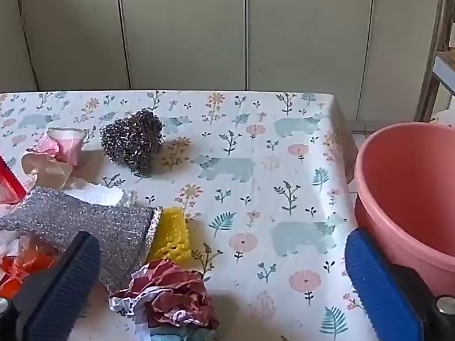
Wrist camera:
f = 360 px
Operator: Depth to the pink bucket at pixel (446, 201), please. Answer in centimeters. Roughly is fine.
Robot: It's 41cm away.
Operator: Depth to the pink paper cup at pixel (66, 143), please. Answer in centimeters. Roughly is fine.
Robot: It's 36cm away.
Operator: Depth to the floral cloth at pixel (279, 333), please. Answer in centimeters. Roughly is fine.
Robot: It's 21cm away.
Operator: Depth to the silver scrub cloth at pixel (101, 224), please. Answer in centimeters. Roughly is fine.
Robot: It's 25cm away.
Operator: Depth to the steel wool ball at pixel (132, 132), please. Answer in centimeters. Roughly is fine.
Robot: It's 35cm away.
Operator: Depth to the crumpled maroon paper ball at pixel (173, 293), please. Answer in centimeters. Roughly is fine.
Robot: It's 17cm away.
